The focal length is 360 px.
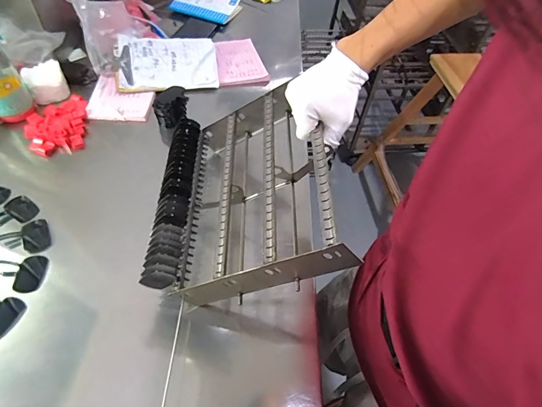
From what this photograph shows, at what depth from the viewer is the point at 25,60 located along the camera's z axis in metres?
0.738

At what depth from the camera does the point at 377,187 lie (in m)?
1.761

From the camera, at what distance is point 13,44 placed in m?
0.671

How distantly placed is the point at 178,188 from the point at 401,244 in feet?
1.034

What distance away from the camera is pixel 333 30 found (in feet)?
5.780

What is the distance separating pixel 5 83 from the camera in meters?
0.649

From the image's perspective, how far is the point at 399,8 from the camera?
0.438 m

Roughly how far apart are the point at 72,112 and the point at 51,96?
0.071 meters

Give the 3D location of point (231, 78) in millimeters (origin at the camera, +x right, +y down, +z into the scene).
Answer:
(-91, -287, 820)

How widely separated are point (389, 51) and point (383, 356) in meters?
0.403

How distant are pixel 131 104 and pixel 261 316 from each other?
519mm

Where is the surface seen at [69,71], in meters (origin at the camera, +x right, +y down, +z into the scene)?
(-0.431, -0.283, 0.764)

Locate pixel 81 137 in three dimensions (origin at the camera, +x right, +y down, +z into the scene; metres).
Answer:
(-0.362, -0.125, 0.682)

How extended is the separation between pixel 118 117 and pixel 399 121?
3.679 ft

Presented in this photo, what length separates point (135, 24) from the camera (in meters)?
0.837

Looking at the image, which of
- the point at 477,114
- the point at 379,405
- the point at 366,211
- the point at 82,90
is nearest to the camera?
the point at 477,114

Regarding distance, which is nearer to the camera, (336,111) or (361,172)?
(336,111)

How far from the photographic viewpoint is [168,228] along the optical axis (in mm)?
472

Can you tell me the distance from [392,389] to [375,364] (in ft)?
0.135

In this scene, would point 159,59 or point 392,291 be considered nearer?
point 392,291

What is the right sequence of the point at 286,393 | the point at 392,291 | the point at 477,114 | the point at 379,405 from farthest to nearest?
the point at 286,393
the point at 379,405
the point at 392,291
the point at 477,114

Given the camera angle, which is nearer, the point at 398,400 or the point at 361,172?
the point at 398,400

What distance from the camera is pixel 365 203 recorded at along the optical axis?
170.1 cm
